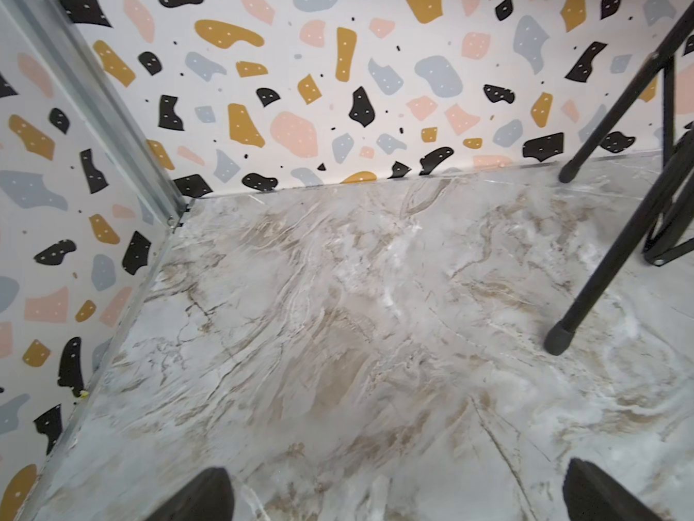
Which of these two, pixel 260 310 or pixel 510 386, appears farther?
pixel 260 310

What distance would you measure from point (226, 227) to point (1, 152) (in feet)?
0.636

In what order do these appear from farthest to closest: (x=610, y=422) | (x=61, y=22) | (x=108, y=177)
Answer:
(x=108, y=177) > (x=61, y=22) > (x=610, y=422)

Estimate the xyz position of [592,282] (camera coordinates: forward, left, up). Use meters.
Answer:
(0.218, -0.171, -0.014)

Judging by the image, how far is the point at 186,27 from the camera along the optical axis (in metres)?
0.400

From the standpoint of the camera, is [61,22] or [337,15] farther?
[61,22]

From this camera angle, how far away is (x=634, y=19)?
34.7 cm

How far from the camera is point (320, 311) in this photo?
336 mm

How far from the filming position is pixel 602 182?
1.239 feet

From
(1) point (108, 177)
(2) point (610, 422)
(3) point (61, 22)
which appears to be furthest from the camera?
(1) point (108, 177)

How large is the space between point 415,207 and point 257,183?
0.225 m

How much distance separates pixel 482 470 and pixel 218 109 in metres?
0.446

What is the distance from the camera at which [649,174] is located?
0.370m

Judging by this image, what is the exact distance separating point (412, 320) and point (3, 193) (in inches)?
15.47

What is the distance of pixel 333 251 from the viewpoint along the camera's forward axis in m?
0.389

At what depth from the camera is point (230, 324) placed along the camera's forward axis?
349 mm

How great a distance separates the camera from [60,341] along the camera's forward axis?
1.280ft

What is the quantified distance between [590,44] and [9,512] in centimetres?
66.1

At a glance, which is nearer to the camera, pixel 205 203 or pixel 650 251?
pixel 650 251

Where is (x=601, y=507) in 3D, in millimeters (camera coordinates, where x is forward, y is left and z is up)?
(66, -57, -52)

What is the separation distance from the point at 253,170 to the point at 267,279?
0.177 metres

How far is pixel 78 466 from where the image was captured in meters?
0.288

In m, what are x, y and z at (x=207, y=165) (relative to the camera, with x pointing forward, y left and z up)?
(0.495, 0.176, 0.113)
